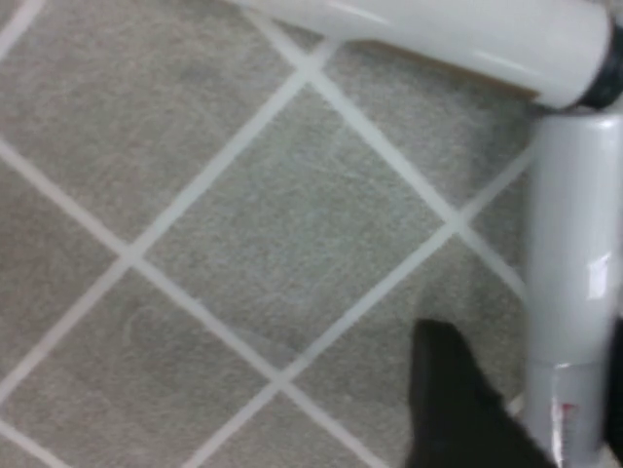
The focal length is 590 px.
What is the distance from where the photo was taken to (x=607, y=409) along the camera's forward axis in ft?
0.386

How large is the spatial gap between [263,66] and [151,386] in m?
0.066

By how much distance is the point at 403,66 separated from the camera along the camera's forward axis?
0.101m

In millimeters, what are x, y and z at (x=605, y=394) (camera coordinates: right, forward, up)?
(58, 114, -29)

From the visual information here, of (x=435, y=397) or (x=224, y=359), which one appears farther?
(x=224, y=359)

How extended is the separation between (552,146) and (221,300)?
6.5 centimetres

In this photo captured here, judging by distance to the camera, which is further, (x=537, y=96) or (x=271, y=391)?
(x=271, y=391)

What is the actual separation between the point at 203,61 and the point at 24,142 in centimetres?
3.5

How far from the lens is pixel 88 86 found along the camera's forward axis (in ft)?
0.333

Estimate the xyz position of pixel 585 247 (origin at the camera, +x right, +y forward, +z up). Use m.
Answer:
(0.046, 0.098, -0.001)

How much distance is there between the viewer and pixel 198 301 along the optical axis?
0.373ft

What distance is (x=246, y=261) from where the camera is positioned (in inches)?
4.38

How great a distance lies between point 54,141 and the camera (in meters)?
0.104

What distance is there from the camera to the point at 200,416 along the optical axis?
0.399 feet

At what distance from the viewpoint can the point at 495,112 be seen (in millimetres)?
103

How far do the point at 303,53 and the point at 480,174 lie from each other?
3.8 cm

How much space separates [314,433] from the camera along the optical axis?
123 millimetres

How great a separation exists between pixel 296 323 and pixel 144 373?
0.106 feet

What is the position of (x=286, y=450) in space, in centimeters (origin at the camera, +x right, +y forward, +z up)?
(-0.4, 12.4, -4.4)

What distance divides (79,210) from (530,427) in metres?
0.093

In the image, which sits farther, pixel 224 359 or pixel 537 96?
pixel 224 359
